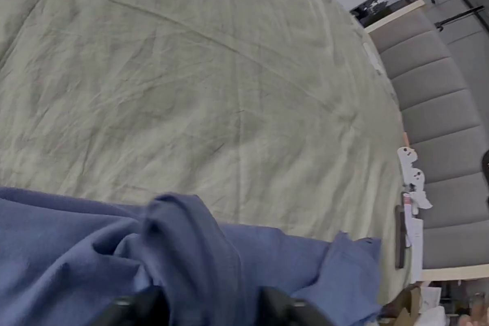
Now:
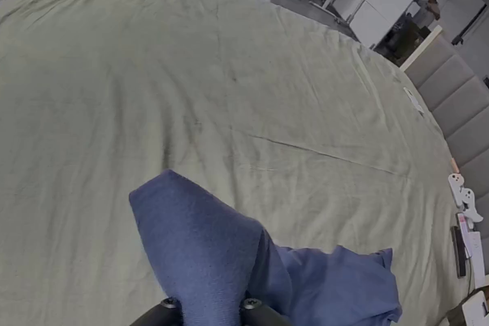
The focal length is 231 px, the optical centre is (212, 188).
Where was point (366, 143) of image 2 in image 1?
[296, 58]
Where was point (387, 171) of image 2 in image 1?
[322, 103]
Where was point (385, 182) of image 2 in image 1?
[317, 115]
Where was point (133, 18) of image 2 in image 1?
out of view
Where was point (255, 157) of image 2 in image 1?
[65, 16]
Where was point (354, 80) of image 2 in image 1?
[301, 1]
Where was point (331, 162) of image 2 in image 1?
[221, 53]
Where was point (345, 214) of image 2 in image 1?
[227, 136]
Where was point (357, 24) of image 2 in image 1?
out of view
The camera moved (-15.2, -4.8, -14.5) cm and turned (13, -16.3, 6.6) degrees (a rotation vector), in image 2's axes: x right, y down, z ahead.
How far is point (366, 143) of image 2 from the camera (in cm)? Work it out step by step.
Match in image 1: (296, 58)
Lens distortion: too large to triangulate
Depth ≈ 44.4 cm
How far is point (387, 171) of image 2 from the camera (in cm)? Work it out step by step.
Match in image 1: (322, 103)
Lens distortion: too large to triangulate
Depth ≈ 42.9 cm
